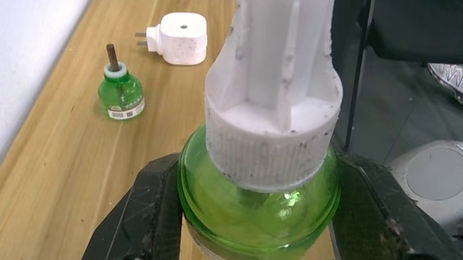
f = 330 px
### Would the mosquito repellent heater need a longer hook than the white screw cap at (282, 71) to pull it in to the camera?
yes

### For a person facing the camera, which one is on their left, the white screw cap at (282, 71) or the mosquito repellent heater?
the white screw cap

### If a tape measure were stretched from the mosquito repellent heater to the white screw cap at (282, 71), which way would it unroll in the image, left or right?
right

